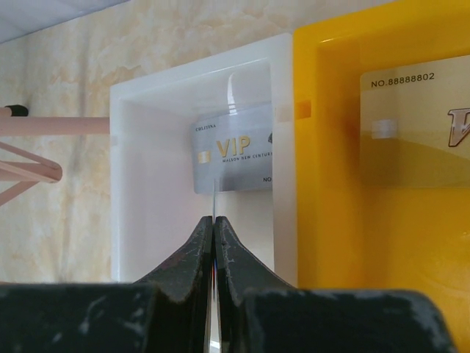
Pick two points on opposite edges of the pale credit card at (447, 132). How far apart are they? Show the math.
Actual span: about 5.3 cm
Endpoints: (447, 59), (447, 186)
Span in pixels = 186 - 59 = 127 px
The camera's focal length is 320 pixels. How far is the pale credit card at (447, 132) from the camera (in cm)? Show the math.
Depth = focal length * actual span / span in pixels = 320 * 5.3 / 127 = 13.4 cm
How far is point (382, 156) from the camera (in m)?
0.15
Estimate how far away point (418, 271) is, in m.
0.17
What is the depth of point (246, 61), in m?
0.14
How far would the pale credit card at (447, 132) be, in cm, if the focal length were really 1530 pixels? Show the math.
Depth = focal length * actual span / span in pixels = 1530 * 5.3 / 127 = 63.9 cm
